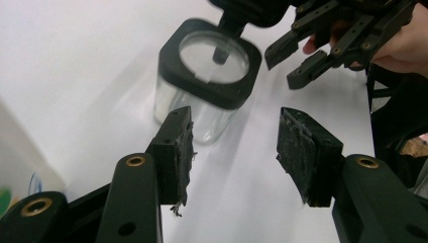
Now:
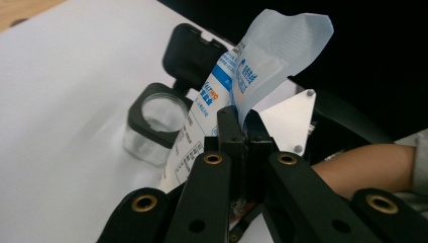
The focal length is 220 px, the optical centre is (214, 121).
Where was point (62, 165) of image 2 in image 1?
[73, 146]
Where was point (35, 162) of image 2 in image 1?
[37, 143]
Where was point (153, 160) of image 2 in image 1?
[199, 134]
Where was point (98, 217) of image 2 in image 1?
hidden
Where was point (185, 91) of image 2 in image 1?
[239, 29]
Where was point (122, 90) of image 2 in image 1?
[148, 49]
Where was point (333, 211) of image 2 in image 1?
on the gripper
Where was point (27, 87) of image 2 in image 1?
[26, 48]
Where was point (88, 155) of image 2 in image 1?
[108, 131]
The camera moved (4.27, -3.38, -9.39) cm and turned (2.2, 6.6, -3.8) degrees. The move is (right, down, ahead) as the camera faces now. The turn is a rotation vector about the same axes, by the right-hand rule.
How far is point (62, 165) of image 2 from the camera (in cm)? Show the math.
Match in image 1: (73, 146)
Lens distortion: small
Corrected for the turn = (73, 146) rotated by (-2.2, -6.6, 3.8) degrees = (32, 146)
Parallax in x = 32 − 62 = -30 px
Pixels from centre = 32 − 214 = -182 px
Depth = (focal length × move right − pixels from centre × move ahead) ÷ parallax = (220 × 4.27 − (-182) × (-9.39)) ÷ (-30) = (939.4 − 1708.98) ÷ (-30) = -769.58 ÷ (-30) = 25.7 cm
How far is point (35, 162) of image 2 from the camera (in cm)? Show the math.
Match in image 1: (37, 143)
Lens distortion: small
Corrected for the turn = (37, 143) rotated by (-2.2, -6.6, 3.8) degrees = (-12, 140)
Parallax in x = -12 − 35 = -47 px
Pixels from centre = -12 − 214 = -226 px
Depth = (focal length × move right − pixels from centre × move ahead) ÷ parallax = (220 × 4.27 − (-226) × (-9.39)) ÷ (-47) = (939.4 − 2122.14) ÷ (-47) = -1182.74 ÷ (-47) = 25.2 cm
